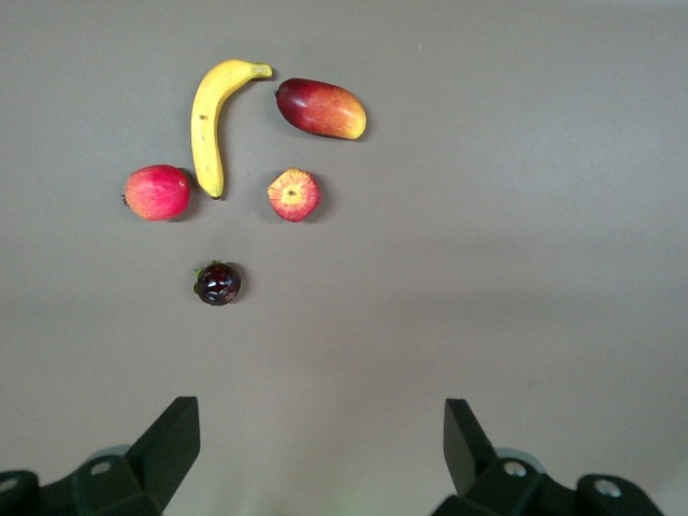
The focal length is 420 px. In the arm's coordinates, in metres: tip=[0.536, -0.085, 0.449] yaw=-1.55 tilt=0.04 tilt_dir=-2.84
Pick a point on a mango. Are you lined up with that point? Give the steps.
Mango: at (320, 109)
Going straight down, the gripper lands at: (336, 264)
Gap right in the image ≈ -0.015 m
Gap up in the image ≈ 0.207 m
Image right, in the arm's axes = (cos(yaw), sin(yaw)) = (cos(-1.55), sin(-1.55)) = (0.021, -1.000)
Image up, in the arm's axes = (-sin(yaw), cos(yaw)) = (1.000, 0.021)
Move = gap right * image right + gap up * image up = -0.015 * (0.021, -1.000) + 0.207 * (1.000, 0.021) = (0.207, 0.019) m
New position = tip + move = (0.536, -0.085) + (0.207, 0.019) = (0.743, -0.066) m
Length of the move = sqrt(0.207^2 + 0.019^2) = 0.208 m
Lined up (within 0.02 m)? 0.208 >= 0.02, so no
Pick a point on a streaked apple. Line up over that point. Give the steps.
Streaked apple: at (292, 195)
Going straight down, the gripper lands at: (336, 264)
Gap right in the image ≈ -0.053 m
Gap up in the image ≈ 0.100 m
Image right, in the arm's axes = (cos(yaw), sin(yaw)) = (cos(-1.55), sin(-1.55)) = (0.021, -1.000)
Image up, in the arm's axes = (-sin(yaw), cos(yaw)) = (1.000, 0.021)
Move = gap right * image right + gap up * image up = -0.053 * (0.021, -1.000) + 0.100 * (1.000, 0.021) = (0.099, 0.055) m
New position = tip + move = (0.536, -0.085) + (0.099, 0.055) = (0.635, -0.030) m
Length of the move = sqrt(0.099^2 + 0.055^2) = 0.113 m
Lined up already (within 0.02 m)? 0.113 >= 0.02, so no
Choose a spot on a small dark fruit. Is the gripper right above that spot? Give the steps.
Small dark fruit: at (217, 283)
Going straight down, the gripper lands at: (336, 264)
Gap right in the image ≈ -0.162 m
Gap up in the image ≈ -0.017 m
Image right, in the arm's axes = (cos(yaw), sin(yaw)) = (cos(-1.55), sin(-1.55)) = (0.021, -1.000)
Image up, in the arm's axes = (-sin(yaw), cos(yaw)) = (1.000, 0.021)
Move = gap right * image right + gap up * image up = -0.162 * (0.021, -1.000) + (-0.017) * (1.000, 0.021) = (-0.020, 0.162) m
New position = tip + move = (0.536, -0.085) + (-0.020, 0.162) = (0.516, 0.077) m
Length of the move = sqrt((-0.020)^2 + 0.162^2) = 0.163 m
Lined up (within 0.02 m)? 0.163 >= 0.02, so no
